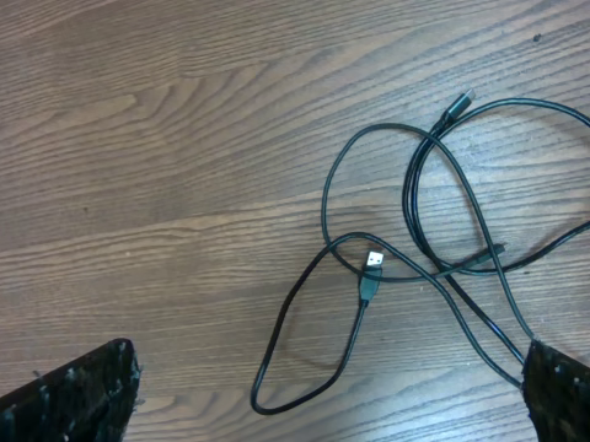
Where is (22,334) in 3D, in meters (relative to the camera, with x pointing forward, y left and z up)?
(0.422, 0.268, -0.113)

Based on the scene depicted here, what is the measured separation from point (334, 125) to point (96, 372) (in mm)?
286

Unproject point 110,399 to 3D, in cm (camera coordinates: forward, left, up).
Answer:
(8.8, 3.9, -3.8)

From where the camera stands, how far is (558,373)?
7.6 centimetres

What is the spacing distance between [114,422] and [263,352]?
279 mm

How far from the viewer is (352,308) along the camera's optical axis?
0.34m

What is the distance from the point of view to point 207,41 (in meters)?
0.36

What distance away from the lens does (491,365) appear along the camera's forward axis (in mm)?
309

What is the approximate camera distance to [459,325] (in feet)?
1.04

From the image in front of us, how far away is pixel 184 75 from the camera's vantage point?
1.215 ft

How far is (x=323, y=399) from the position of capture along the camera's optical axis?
0.35m

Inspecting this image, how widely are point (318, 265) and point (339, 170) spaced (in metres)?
0.08

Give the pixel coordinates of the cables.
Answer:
(451, 264)

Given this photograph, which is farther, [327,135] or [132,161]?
[132,161]

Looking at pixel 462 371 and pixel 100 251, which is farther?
pixel 100 251

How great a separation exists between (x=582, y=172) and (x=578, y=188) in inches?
0.50

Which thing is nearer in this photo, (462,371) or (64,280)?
(462,371)

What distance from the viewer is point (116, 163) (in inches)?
15.36
